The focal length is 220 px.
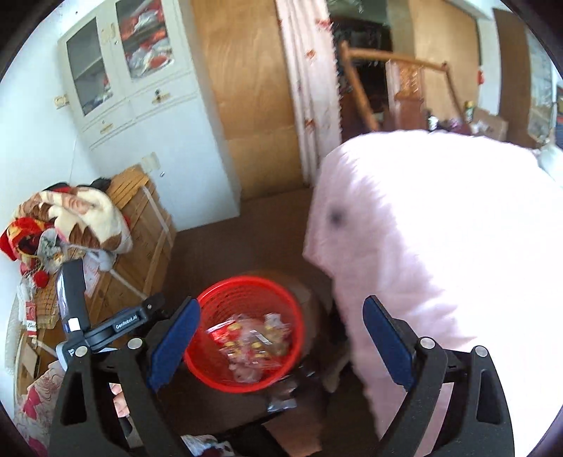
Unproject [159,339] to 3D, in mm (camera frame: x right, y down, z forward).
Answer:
(-50, 41, 71)

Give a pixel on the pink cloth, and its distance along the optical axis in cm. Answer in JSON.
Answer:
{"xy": [440, 246], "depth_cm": 13.7}

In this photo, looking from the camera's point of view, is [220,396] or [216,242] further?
[216,242]

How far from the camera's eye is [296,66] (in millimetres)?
1112

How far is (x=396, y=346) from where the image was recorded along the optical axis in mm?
73

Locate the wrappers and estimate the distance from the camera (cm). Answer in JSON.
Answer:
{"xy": [252, 343], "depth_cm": 31.0}

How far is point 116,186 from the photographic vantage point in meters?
0.831

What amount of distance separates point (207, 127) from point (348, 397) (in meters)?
1.273

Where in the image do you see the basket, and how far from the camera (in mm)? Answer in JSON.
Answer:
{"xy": [246, 287], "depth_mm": 398}

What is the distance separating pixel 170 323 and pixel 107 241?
0.764m

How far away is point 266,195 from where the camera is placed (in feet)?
5.808

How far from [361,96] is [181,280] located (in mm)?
1231

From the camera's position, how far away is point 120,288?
2.384 feet

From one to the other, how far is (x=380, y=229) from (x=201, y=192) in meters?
1.309

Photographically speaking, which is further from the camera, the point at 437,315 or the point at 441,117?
the point at 441,117

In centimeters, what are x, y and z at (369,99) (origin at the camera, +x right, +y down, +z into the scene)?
(124.3, -202.2, 247.1)

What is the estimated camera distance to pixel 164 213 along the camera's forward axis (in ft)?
4.234

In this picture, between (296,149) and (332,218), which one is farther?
(296,149)

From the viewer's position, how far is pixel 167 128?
3.128 ft

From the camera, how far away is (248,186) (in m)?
1.718
